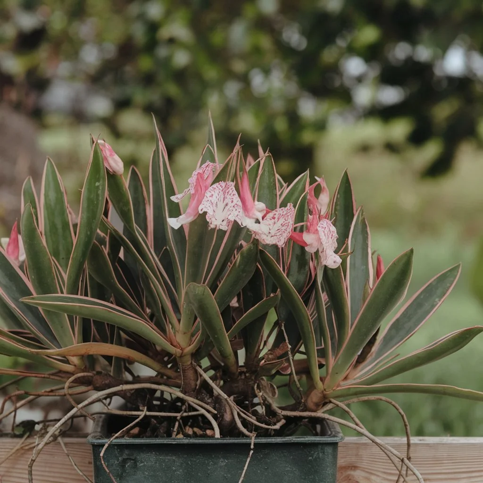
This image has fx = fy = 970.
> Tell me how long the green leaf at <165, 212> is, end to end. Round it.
12 centimeters.
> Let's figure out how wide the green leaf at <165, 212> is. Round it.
2 centimeters.
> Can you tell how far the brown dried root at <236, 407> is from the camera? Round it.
61 centimeters.
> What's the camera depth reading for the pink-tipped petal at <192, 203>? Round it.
57 centimeters.
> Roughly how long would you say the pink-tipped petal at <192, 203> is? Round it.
3 centimeters.
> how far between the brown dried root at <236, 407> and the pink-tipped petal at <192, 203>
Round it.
13 centimeters.
